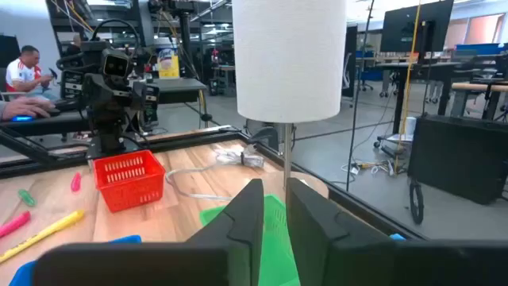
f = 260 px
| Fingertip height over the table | 20 cm |
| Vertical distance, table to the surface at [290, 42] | 27 cm |
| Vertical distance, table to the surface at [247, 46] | 26 cm |
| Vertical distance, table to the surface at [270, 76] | 23 cm |
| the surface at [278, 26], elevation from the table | 28 cm |
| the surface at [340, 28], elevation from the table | 28 cm |
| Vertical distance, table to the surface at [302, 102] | 19 cm |
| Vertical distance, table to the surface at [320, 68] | 23 cm |
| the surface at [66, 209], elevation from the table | 0 cm |
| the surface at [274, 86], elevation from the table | 21 cm |
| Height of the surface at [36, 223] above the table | 0 cm |
